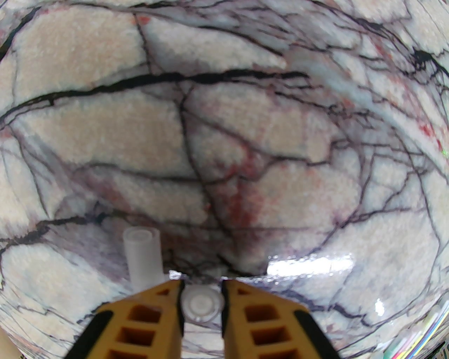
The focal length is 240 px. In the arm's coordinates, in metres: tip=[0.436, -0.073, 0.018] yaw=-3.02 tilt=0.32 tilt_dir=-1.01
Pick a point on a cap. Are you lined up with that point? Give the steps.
Cap: at (201, 304)
Where the gripper would land: (193, 270)
Gap right in the image ~ 0.007 m
Gap up in the image ~ 0.005 m, ignoring height (the point only appears below the landing spot because of the viewpoint)
Image right, in the arm's axes = (cos(yaw), sin(yaw)) = (cos(-3.02), sin(-3.02)) = (-0.993, -0.121)
Image up, in the arm's axes = (-sin(yaw), cos(yaw)) = (0.121, -0.993)
Move = gap right * image right + gap up * image up = 0.007 * (-0.993, -0.121) + 0.005 * (0.121, -0.993) = (-0.006, -0.006) m
New position = tip + move = (0.436, -0.073) + (-0.006, -0.006) = (0.430, -0.079) m
Distance to move = sqrt((-0.006)**2 + (-0.006)**2) = 0.008 m
Lined up (within 0.02 m)? 0.008 < 0.02, so yes
